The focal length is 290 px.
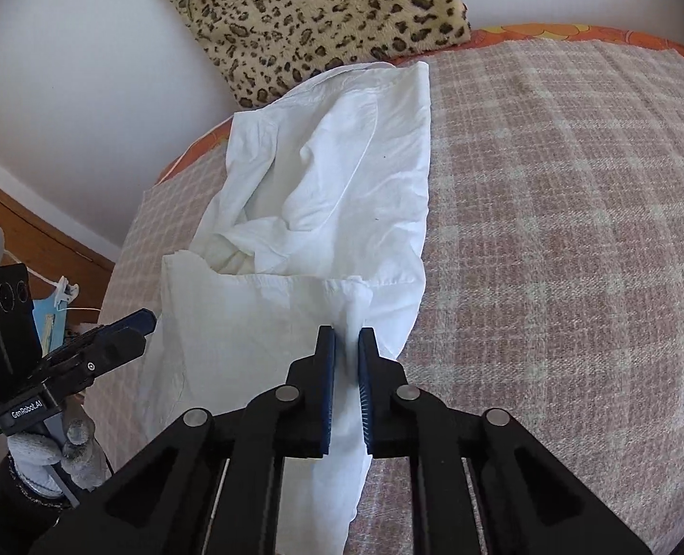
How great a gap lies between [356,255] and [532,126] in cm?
16.7

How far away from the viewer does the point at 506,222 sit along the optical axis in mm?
156

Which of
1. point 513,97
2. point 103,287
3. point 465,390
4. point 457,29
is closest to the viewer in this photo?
point 465,390

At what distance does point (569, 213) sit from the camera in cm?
13.9

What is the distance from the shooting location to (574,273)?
127 millimetres

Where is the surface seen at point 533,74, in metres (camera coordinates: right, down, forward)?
(0.170, -0.177, 0.173)

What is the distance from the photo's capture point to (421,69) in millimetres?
218

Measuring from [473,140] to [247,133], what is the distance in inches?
9.46

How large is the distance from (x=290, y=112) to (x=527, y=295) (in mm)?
307

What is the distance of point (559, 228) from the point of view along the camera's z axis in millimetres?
140

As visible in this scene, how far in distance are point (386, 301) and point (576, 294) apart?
0.11 meters

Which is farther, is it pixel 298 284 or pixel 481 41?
pixel 481 41

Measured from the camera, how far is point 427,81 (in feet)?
0.71

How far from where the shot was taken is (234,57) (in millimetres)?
323

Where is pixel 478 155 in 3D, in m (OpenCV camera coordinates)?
(0.097, -0.086, 0.182)

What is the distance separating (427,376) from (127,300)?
0.52 meters

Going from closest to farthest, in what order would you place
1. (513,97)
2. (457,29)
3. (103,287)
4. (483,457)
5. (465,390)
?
(483,457) < (465,390) < (513,97) < (457,29) < (103,287)

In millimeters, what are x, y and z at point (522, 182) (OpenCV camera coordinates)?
(117, -60, 159)

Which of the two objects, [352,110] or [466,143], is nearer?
[466,143]

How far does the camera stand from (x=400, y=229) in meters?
0.16

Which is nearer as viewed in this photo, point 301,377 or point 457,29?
point 301,377

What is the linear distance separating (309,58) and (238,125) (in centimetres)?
12.8

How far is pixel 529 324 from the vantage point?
132 millimetres
